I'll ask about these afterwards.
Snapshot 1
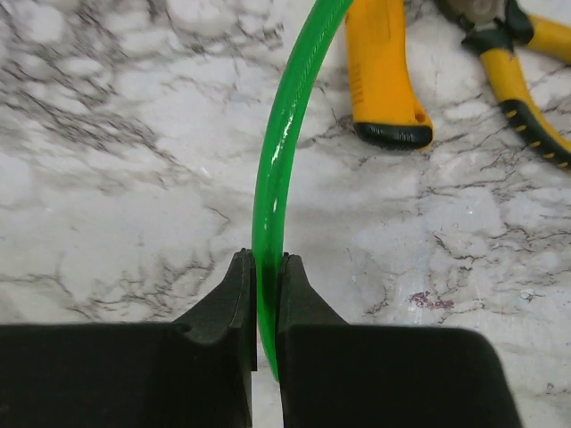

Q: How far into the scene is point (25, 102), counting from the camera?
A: The depth is 0.203 m.
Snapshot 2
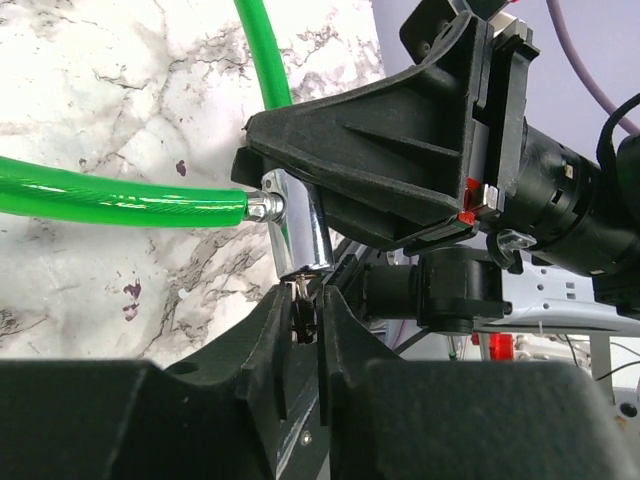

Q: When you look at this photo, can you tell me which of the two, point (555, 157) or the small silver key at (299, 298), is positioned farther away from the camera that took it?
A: Point (555, 157) is more distant.
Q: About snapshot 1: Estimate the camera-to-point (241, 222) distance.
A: Point (241, 222) sits about 0.202 m away.
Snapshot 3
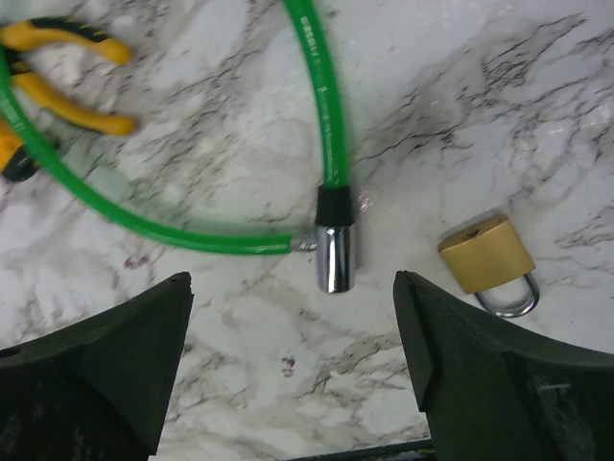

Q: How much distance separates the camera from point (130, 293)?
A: About 0.286 m from the camera.
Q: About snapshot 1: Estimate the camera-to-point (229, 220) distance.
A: 0.202 m or so.
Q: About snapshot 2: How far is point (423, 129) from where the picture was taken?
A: Depth: 0.162 m.
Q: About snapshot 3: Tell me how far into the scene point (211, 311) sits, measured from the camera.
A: Approximately 0.270 m.
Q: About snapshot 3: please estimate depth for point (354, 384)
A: The camera is 0.263 m from point (354, 384).
